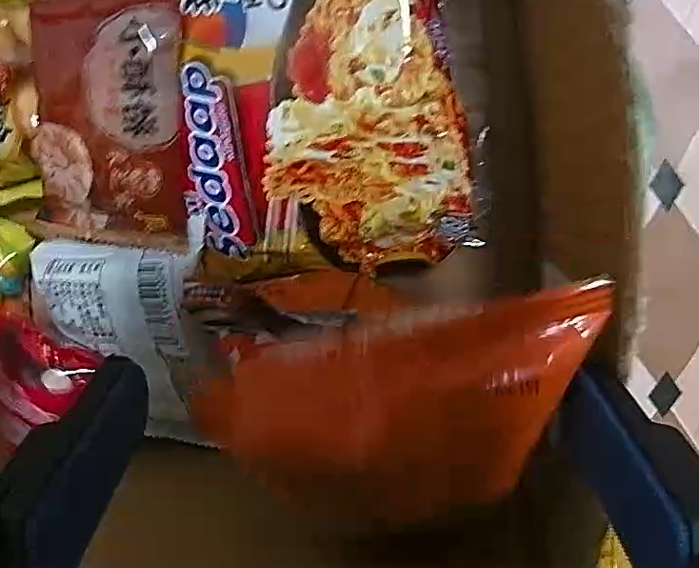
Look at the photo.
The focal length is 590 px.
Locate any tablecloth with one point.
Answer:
Not in the image.
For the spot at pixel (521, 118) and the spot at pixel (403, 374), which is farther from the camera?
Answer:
The spot at pixel (521, 118).
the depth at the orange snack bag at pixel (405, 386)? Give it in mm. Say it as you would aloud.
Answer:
One hundred thirteen millimetres.
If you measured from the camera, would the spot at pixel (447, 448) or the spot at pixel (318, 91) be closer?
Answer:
The spot at pixel (447, 448).
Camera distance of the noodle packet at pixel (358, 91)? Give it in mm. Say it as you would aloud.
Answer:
One hundred seventy millimetres.
